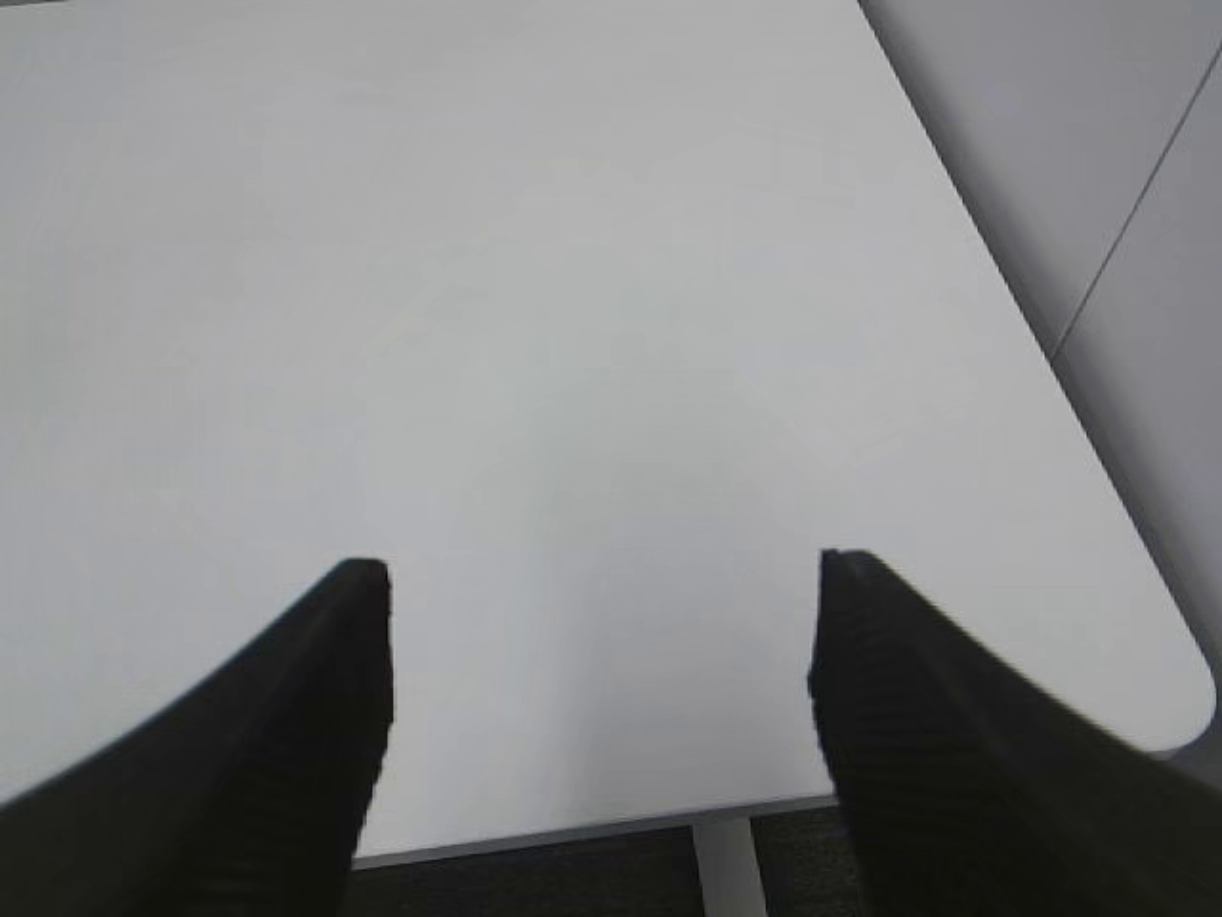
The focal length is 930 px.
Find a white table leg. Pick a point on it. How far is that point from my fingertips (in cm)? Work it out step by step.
Where the fingertips would meet: at (606, 620), depth: about 12.1 cm
White table leg: at (726, 870), depth: about 95.9 cm
Forward = object depth - fingertip depth = 95.9 - 12.1 = 83.8 cm
Right of the fingertips: about 11.4 cm
Down from the fingertips: about 42.8 cm
Distance = sqrt(forward^2 + right^2 + down^2) = sqrt(83.8^2 + 11.4^2 + 42.8^2) = 94.8 cm
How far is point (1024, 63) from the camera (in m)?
0.49
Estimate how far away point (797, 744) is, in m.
0.34
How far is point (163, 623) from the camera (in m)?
0.37
